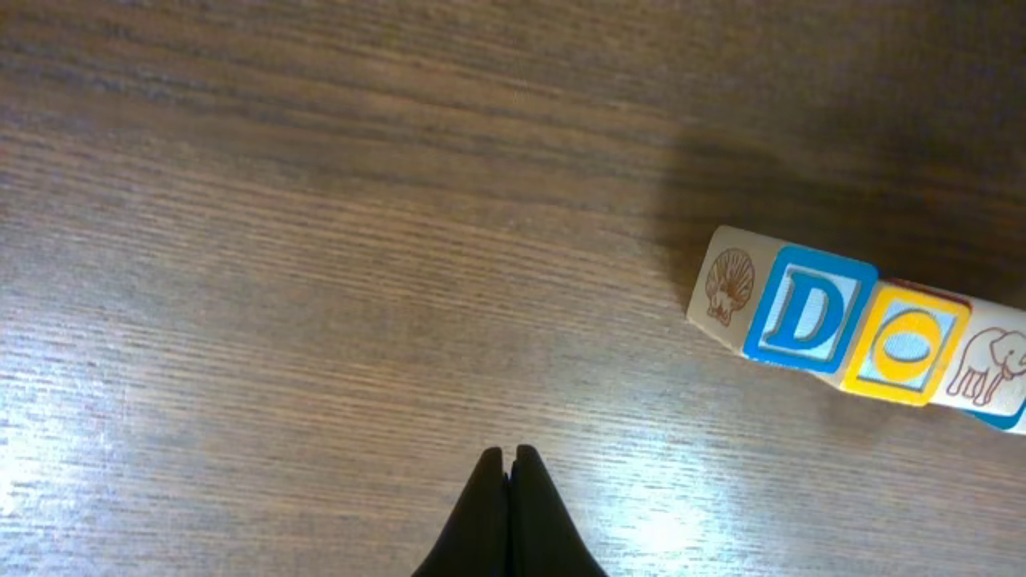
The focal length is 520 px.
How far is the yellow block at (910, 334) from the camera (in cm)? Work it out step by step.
Actual size ≈ 3.0 cm
Edges: (887, 399), (926, 293)
Apparent size = √((926 - 887)² + (399 - 293)²) = 113 px
Depth = focal length × actual size / apparent size = 520 × 3.0 / 113 = 13.8 cm
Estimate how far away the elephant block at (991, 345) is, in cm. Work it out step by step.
Actual size ≈ 3.0 cm
Edges: (975, 411), (1002, 307)
Apparent size = √((1002 - 975)² + (411 - 307)²) = 107 px
Depth = focal length × actual size / apparent size = 520 × 3.0 / 107 = 14.6 cm
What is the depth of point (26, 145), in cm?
12.2
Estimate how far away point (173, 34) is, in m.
0.121
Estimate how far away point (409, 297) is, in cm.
14.5
